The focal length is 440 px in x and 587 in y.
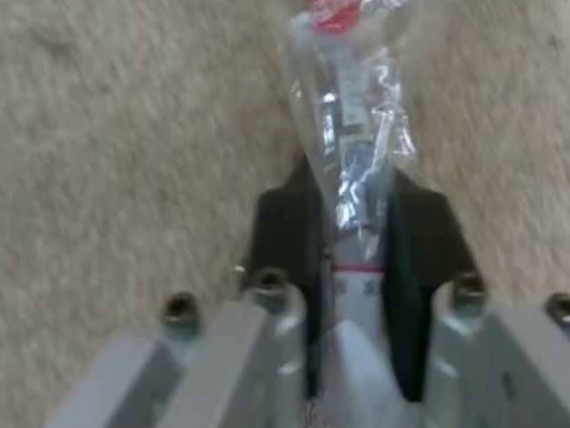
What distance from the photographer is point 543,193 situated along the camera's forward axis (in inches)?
5.60

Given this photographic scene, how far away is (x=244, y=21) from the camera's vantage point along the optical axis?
145mm

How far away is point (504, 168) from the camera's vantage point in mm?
143

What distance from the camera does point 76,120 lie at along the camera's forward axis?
0.413 ft

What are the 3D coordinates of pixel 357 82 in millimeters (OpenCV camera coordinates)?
(20, -28, 125)

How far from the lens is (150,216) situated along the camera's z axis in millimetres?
121

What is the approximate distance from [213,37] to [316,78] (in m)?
0.037

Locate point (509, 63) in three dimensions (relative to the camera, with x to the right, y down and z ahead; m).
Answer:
(0.082, -0.042, 0.158)

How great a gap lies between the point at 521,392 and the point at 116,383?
2.42 inches

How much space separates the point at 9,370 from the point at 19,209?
1.18 inches

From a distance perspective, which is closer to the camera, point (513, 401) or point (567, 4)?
point (513, 401)

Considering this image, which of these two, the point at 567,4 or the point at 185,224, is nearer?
the point at 185,224

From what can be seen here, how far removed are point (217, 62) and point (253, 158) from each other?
0.088 feet

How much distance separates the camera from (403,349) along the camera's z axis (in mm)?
93

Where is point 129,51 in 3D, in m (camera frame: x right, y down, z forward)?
(-0.046, -0.036, 0.135)

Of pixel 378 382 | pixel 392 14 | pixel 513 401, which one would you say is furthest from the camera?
pixel 392 14

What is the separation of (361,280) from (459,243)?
0.081ft

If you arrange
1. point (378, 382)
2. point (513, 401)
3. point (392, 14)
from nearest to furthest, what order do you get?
point (513, 401) → point (378, 382) → point (392, 14)

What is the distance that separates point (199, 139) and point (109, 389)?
7.1 cm

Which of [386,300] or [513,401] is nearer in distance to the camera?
[513,401]

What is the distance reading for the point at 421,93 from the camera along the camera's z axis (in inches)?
5.78

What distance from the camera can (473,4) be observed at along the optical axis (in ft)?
0.537

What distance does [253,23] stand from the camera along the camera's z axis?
145 millimetres
